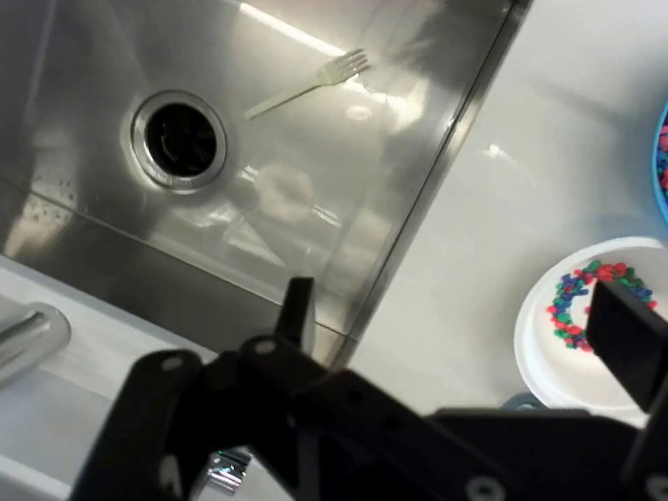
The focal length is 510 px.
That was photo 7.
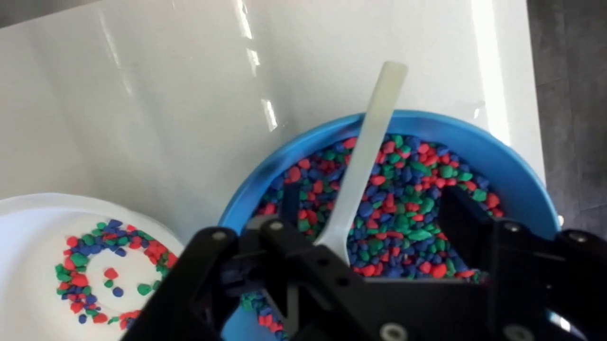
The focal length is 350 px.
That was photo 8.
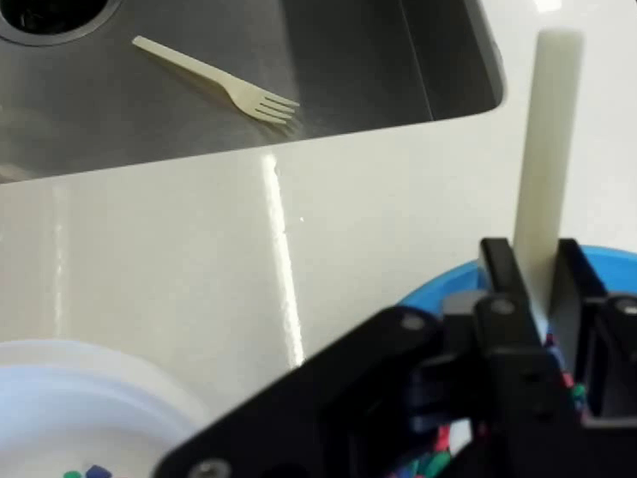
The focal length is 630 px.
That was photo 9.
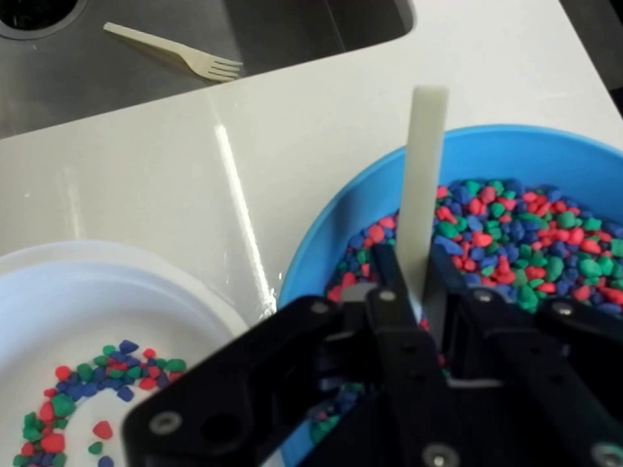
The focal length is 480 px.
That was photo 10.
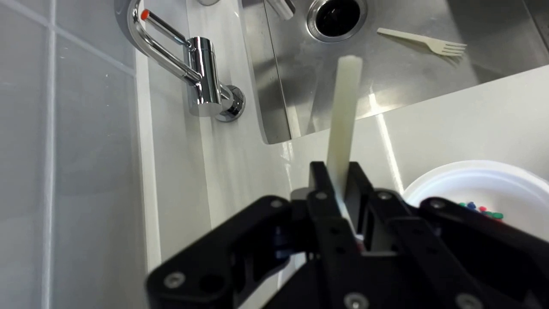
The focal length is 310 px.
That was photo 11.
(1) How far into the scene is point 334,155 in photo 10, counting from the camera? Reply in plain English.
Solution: Maybe 25.3 cm.
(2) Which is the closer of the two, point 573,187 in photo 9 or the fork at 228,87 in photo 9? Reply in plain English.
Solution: Point 573,187 in photo 9 is closest.
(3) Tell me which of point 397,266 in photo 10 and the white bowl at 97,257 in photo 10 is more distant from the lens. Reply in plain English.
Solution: That would be the white bowl at 97,257 in photo 10.
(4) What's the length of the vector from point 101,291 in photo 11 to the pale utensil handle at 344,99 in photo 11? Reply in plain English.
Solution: 26.8 cm or so.
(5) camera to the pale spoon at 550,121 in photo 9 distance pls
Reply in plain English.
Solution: Approximately 14.2 cm.
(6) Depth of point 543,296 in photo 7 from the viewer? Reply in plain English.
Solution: 41.8 cm.
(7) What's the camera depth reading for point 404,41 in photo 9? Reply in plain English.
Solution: I'd say 51.2 cm.
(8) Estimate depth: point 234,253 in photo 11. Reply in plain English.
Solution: Estimated at 9.5 cm.
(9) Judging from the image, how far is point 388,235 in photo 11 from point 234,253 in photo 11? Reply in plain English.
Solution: I get 5.1 cm.
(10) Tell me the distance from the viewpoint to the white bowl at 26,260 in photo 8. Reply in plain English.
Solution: The depth is 21.9 cm.
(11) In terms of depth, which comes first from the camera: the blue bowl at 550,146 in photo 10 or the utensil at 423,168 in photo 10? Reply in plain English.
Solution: The nearer one is the utensil.
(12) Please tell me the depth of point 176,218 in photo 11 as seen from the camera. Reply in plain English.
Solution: Somewhere near 36.4 cm.
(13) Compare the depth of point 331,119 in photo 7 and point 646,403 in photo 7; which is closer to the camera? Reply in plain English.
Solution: Point 646,403 in photo 7 sits closer.
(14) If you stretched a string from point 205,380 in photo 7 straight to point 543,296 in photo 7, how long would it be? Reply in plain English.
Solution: It comes to 36.8 cm.
